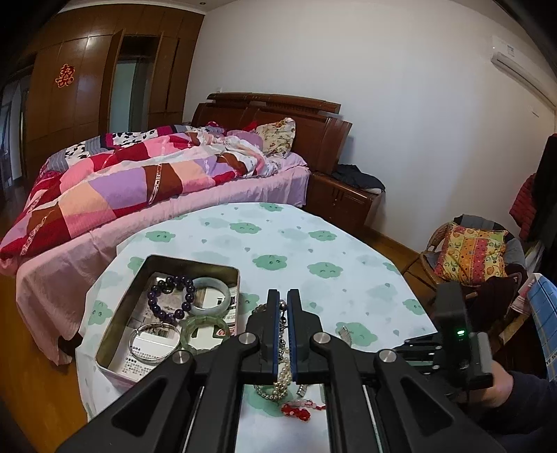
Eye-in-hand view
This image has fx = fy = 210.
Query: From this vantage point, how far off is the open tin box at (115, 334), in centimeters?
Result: It's 17.7 centimeters away.
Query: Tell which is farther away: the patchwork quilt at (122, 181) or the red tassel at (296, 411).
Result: The more distant is the patchwork quilt.
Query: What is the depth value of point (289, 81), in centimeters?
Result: 170.6 centimeters, roughly.
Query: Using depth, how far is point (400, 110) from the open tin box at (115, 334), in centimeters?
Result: Looks like 196.8 centimeters.
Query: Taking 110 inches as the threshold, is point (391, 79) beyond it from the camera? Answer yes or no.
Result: no
